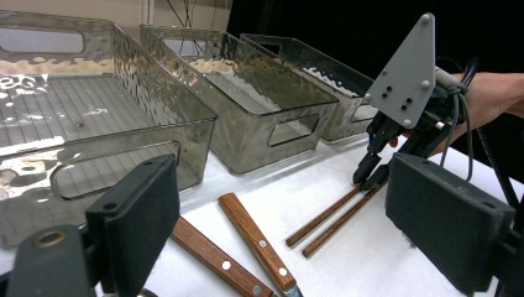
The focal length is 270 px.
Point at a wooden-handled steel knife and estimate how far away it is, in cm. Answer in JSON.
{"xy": [185, 235], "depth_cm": 20.3}
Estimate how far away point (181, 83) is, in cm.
25.8
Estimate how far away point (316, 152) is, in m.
0.374
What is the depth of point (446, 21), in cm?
76.6
